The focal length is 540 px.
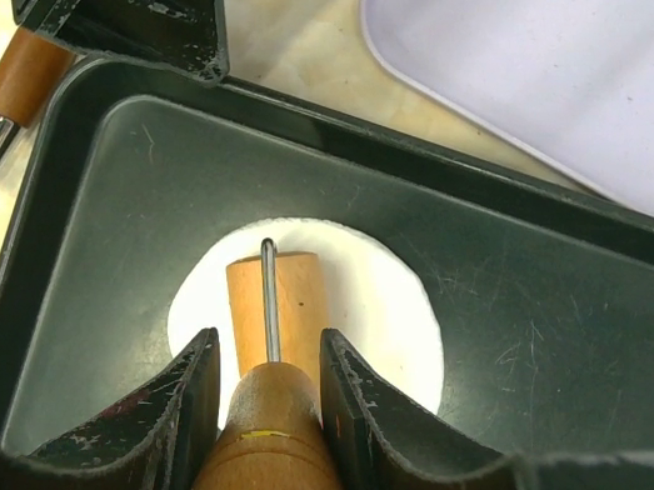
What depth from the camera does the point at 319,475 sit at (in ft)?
0.277

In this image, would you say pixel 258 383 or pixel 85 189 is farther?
pixel 85 189

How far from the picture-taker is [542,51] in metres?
0.252

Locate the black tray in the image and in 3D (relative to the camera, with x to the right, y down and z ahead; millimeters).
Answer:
(632, 339), at (137, 43, 252)

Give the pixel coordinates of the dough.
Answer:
(383,314)

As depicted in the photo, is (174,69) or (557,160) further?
(557,160)

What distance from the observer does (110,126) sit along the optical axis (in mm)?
257

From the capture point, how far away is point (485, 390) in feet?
0.830

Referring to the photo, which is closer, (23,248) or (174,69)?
(174,69)

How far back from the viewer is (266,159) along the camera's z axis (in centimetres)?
25.6

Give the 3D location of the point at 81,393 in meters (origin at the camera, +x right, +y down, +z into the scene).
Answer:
(-0.122, 0.074, 0.258)

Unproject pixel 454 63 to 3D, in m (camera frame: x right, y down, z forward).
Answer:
(0.057, -0.082, 0.253)

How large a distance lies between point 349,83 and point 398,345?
122 millimetres

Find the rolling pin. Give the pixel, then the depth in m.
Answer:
[294,288], 0.212 m

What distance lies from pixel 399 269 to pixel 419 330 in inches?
1.12

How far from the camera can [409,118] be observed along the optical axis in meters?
0.254

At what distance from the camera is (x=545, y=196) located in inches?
9.35

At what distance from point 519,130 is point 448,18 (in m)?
0.060

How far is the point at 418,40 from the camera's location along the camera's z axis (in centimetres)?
25.3

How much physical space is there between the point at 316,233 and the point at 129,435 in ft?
0.581
